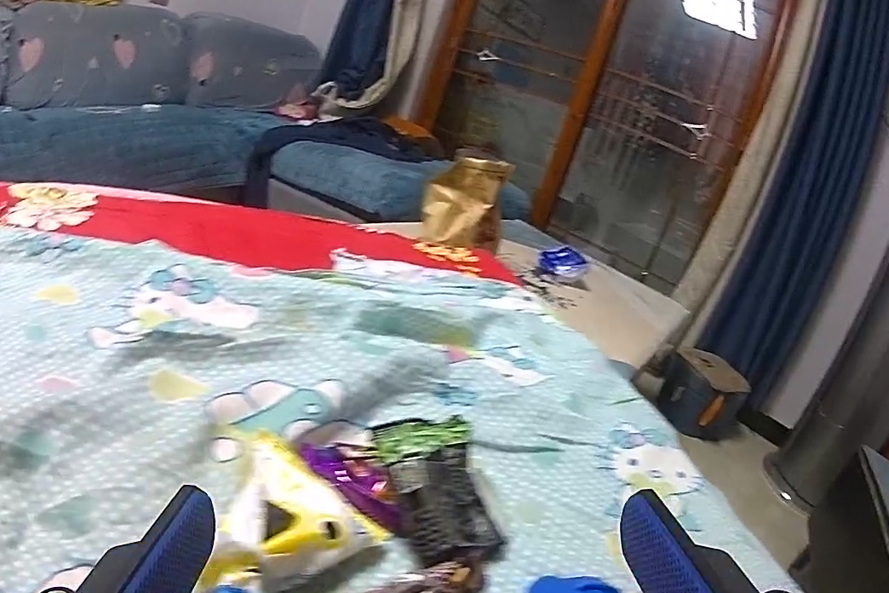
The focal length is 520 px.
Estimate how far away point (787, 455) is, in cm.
157.7
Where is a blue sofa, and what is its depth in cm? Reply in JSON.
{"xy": [38, 134], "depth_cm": 129.4}
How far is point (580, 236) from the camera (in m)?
2.49
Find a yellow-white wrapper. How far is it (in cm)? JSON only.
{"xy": [286, 543], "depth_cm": 18.5}
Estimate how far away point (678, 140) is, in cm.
208.8
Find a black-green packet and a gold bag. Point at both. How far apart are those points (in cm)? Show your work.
Black-green packet: pixel (440, 492), depth: about 22.9 cm
Gold bag: pixel (465, 202), depth: about 104.5 cm
Difference in the image plane: about 38.1 cm
Depth difference = 104.5 - 22.9 = 81.6 cm
Straight-line distance = sqrt(difference in the image plane^2 + depth difference^2) = sqrt(38.1^2 + 81.6^2) = 90.1 cm
